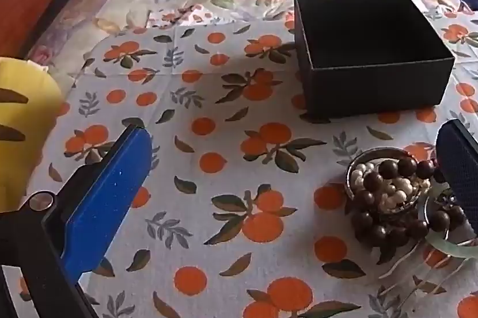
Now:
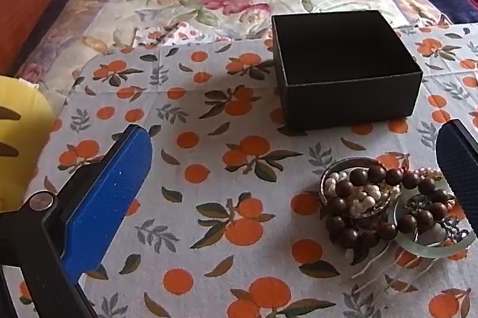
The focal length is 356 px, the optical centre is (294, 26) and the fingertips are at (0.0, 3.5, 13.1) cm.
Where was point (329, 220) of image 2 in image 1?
[355, 216]
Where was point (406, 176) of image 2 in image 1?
[437, 168]
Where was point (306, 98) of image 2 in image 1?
[331, 83]
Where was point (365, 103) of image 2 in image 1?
[393, 89]
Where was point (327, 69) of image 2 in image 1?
[352, 53]
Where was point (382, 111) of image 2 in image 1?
[410, 98]
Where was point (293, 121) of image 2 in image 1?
[317, 107]
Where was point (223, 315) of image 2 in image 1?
out of view
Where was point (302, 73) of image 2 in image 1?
[327, 56]
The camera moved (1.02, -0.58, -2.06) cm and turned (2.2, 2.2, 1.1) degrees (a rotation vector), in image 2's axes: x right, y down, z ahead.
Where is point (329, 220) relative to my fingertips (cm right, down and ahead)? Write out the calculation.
In image 1: (355, 216)
Lens distortion: too large to triangulate
Estimated depth ≈ 22.1 cm
Right of the camera ≈ 2.5 cm
Down from the camera ≈ 13.6 cm
Offset = (right, down, depth) − fingertips = (2.5, 13.6, 22.1) − (0.0, 3.5, 13.1) = (2.5, 10.1, 9.0) cm
If I closed now, would that point be between the fingertips? no
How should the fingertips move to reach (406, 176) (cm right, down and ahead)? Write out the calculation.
In image 1: (437, 168)
Lens distortion: too large to triangulate
Estimated depth ≈ 24.0 cm
Right of the camera ≈ 8.4 cm
Down from the camera ≈ 11.2 cm
Offset = (right, down, depth) − fingertips = (8.4, 11.2, 24.0) − (0.0, 3.5, 13.1) = (8.4, 7.7, 10.9) cm
If I closed now, would that point be between the fingertips? no
